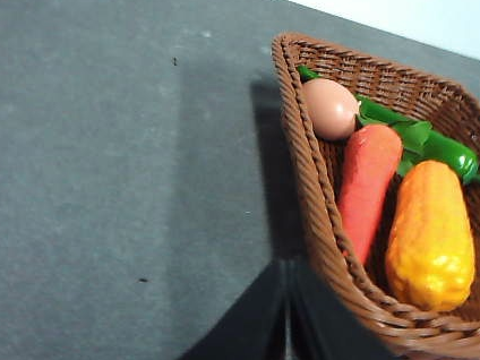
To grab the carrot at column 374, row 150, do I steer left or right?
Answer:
right
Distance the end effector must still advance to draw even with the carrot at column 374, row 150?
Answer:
around 0.221 metres
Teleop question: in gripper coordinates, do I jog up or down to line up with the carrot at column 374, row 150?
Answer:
down
